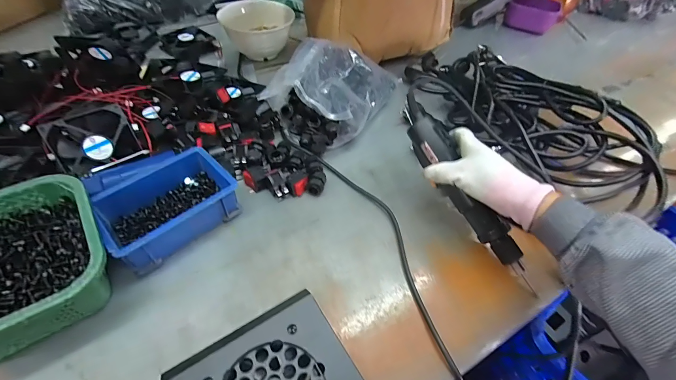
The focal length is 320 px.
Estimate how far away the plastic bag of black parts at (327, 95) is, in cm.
52.5
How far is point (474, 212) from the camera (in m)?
0.388
